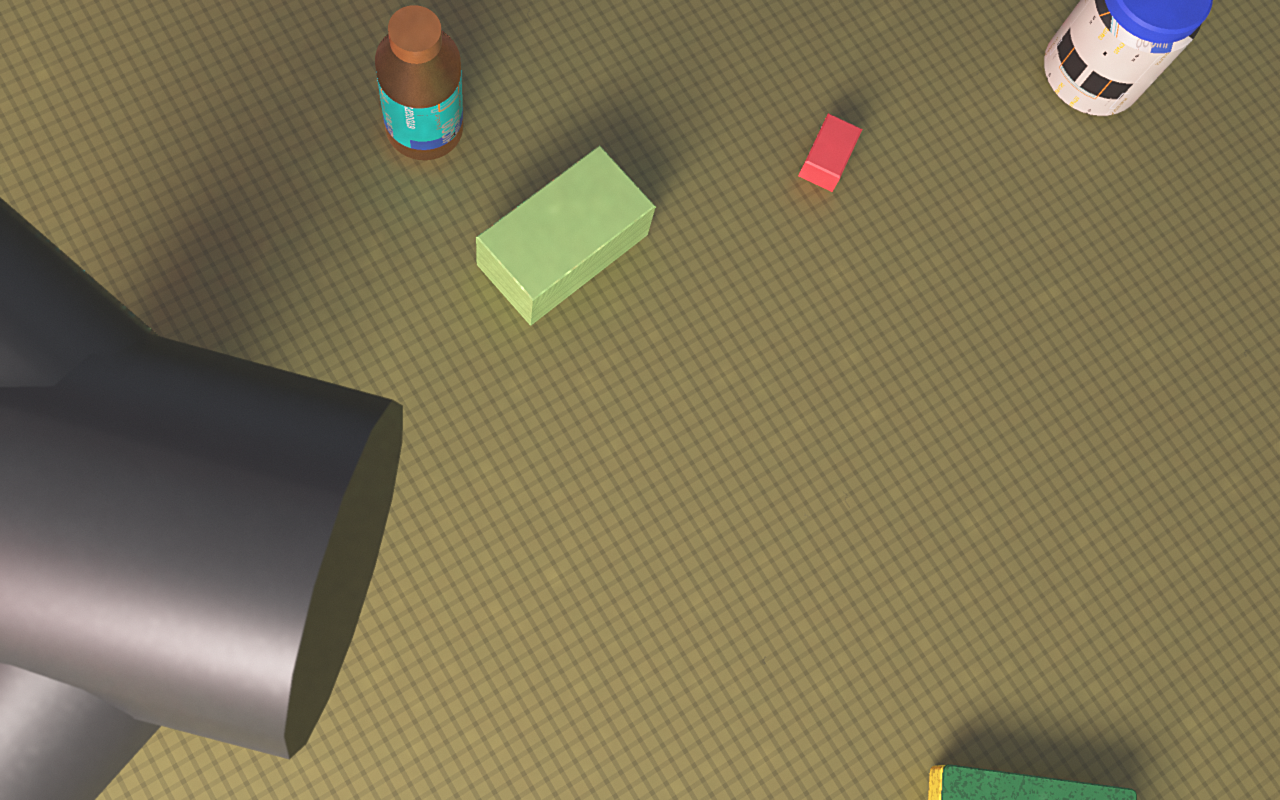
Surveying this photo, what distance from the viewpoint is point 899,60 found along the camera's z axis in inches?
36.42

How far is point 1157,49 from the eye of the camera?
844 mm

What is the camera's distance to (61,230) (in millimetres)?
827

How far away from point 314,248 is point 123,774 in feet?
1.079

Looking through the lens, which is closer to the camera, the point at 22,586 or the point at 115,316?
the point at 22,586

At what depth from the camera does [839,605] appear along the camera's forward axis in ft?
2.667

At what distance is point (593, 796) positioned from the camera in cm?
76.7

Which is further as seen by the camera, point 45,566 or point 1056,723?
point 1056,723

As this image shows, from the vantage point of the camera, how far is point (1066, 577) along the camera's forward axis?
833mm

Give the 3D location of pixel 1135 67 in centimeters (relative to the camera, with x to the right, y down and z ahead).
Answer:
(31.9, -21.4, 86.2)

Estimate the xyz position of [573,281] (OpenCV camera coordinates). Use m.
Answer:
(-0.041, -0.073, 0.829)

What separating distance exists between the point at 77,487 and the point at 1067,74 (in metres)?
0.765

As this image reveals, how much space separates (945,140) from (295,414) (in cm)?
67.6

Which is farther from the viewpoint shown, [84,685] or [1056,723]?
[1056,723]

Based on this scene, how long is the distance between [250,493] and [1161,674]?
67.1 cm

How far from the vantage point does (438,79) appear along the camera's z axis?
30.93 inches

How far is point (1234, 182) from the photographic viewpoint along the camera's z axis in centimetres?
92.6
